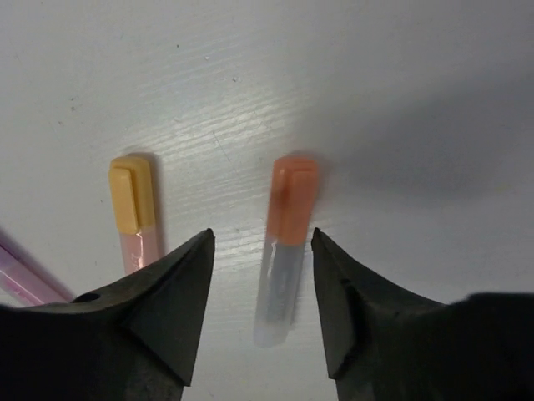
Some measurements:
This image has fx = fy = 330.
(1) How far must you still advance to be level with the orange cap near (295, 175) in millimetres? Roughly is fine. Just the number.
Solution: 34
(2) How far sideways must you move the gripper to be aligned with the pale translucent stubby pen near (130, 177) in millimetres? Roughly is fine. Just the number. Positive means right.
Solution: -77
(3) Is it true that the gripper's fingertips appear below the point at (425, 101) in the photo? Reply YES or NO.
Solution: YES
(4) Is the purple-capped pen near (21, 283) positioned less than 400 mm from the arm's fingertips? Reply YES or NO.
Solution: YES
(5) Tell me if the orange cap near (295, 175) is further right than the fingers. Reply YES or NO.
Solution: YES
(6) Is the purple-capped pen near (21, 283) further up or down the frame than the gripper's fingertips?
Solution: down
